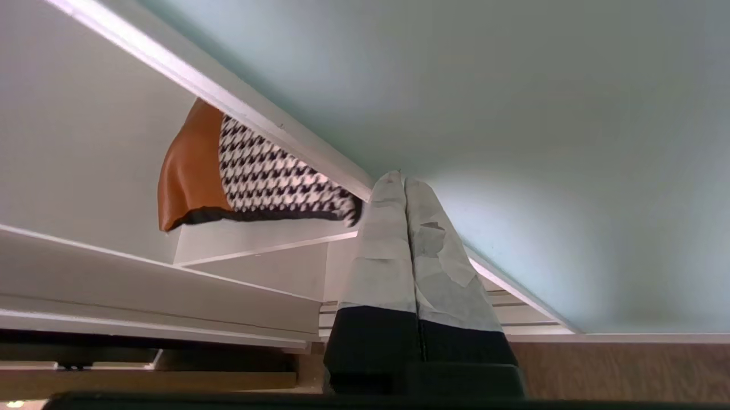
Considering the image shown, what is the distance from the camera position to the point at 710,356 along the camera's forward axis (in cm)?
64.6

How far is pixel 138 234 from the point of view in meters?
0.646

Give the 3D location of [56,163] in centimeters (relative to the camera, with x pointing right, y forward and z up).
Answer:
(-48.0, 56.3, 6.7)

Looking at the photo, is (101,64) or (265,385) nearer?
(101,64)

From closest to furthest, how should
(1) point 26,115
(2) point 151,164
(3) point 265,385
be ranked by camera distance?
(1) point 26,115, (2) point 151,164, (3) point 265,385

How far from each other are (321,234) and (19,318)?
45.6 cm

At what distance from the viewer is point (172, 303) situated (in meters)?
0.701

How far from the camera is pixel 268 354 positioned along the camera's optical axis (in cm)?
106.4

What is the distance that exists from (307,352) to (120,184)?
670mm

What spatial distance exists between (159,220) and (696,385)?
3.099 feet

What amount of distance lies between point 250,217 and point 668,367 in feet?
2.553

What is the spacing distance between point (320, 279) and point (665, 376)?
0.767 meters

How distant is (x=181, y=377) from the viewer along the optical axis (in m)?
0.819

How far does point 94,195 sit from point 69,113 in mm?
135

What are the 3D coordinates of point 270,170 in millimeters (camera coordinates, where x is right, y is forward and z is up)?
(-116, 439, 43)

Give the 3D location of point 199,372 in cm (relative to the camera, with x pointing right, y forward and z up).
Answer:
(-39.5, 85.9, -38.8)

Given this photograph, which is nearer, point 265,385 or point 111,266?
point 111,266

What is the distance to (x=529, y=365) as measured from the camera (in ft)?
2.541

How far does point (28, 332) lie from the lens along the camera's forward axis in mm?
639

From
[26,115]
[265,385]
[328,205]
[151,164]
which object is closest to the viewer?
[328,205]

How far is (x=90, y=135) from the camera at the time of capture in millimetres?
604

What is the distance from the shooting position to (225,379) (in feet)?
2.975
